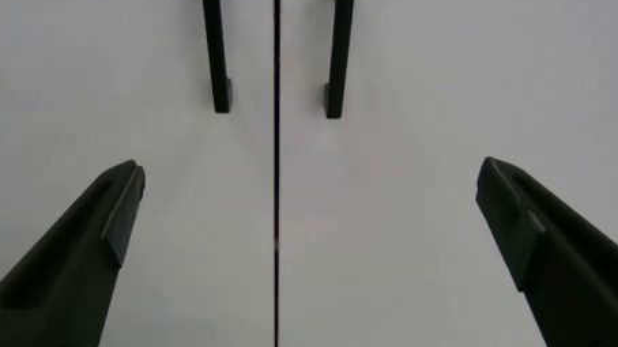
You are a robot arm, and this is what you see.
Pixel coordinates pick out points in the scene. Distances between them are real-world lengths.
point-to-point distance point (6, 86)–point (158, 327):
33 centimeters
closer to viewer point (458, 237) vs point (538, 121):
point (538, 121)
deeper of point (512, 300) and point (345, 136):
point (512, 300)
